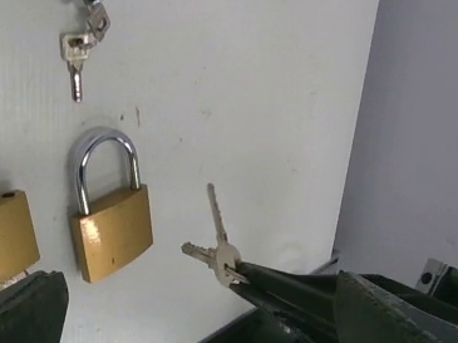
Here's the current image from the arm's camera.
1. I'd like to know which is nearer the camera: the key at pixel x=77, y=44 or the brass padlock at pixel x=111, y=229.
It's the key.
2. Compute the real length of the brass padlock at pixel x=111, y=229. Answer in mm.
I make the brass padlock at pixel x=111, y=229 about 101 mm.
